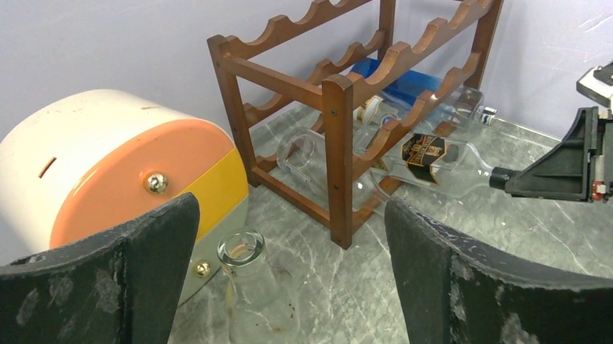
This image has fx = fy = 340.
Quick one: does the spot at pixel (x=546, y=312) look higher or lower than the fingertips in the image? lower
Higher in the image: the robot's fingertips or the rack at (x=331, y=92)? the rack at (x=331, y=92)
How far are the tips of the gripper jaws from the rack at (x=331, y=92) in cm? 20.9 cm
